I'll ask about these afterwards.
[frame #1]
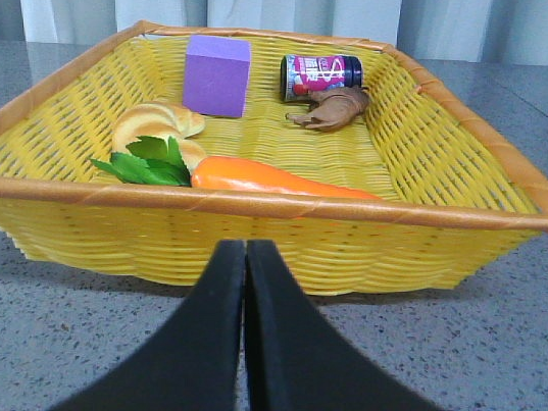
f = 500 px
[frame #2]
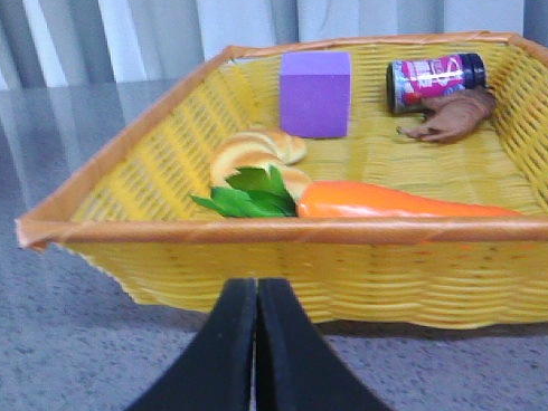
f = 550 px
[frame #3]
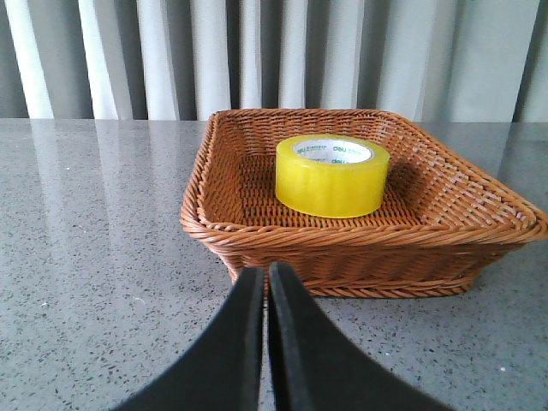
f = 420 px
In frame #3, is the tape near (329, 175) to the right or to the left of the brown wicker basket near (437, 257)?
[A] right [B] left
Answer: B
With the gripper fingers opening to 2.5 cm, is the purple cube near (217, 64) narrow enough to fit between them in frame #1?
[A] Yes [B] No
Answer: B
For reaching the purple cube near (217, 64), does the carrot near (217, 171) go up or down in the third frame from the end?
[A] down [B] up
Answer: B
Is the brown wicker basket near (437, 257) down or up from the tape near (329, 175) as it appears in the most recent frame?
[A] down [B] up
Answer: A
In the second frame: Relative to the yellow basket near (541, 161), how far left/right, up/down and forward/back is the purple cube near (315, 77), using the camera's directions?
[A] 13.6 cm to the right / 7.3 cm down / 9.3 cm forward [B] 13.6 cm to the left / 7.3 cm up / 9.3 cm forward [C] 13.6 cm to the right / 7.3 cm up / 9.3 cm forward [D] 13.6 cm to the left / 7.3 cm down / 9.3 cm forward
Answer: B
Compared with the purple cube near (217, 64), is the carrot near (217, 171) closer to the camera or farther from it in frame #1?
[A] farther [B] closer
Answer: B
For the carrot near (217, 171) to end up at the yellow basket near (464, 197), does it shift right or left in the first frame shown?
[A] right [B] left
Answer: A
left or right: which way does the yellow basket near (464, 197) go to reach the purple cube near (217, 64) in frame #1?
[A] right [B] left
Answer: B
